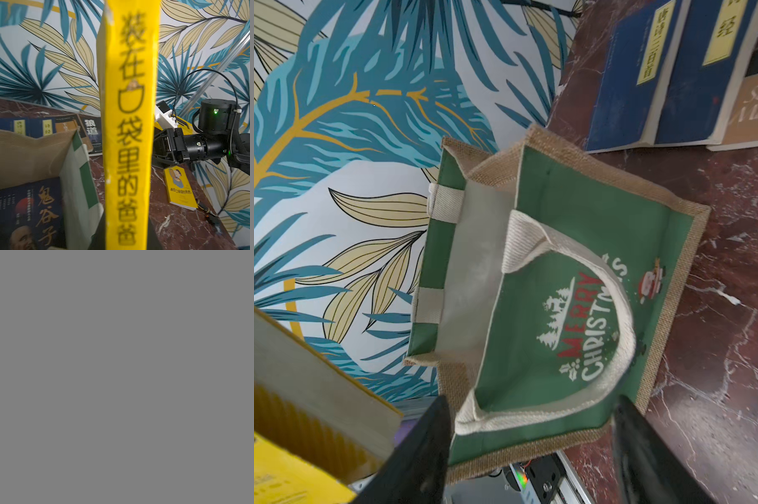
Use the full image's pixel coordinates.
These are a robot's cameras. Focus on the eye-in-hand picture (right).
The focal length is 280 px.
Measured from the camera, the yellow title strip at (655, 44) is 0.365 m away.
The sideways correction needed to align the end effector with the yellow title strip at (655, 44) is 0.161 m to the right.
